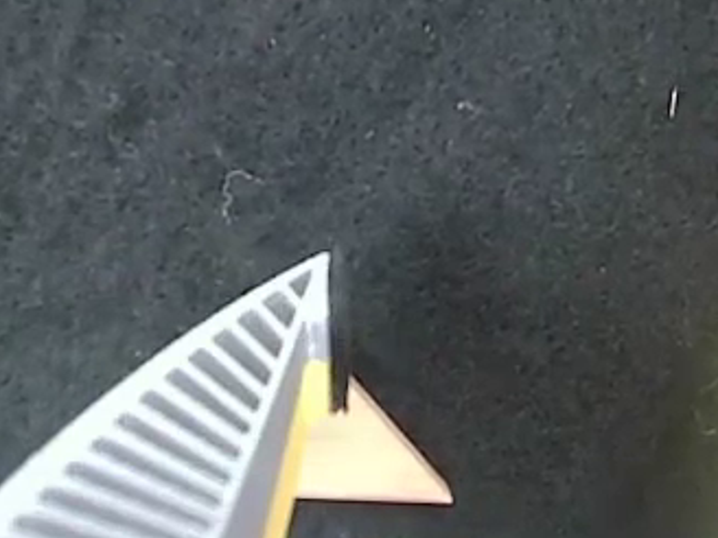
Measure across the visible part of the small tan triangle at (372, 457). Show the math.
Real size: about 1.5 cm
Edge pixels: (372, 500), (374, 400)
Size in pixels = sqrt((374 - 372)^2 + (500 - 400)^2) = 100 px
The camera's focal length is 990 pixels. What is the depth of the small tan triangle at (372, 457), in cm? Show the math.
Distance from the camera = focal length * real size / size in pixels = 990 * 1.5 / 100 = 14.8 cm
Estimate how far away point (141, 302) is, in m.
0.144
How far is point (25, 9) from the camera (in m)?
0.140
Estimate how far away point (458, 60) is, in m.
0.147
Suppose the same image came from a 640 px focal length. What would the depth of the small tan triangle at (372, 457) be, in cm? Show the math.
Distance from the camera = focal length * real size / size in pixels = 640 * 1.5 / 100 = 9.6 cm
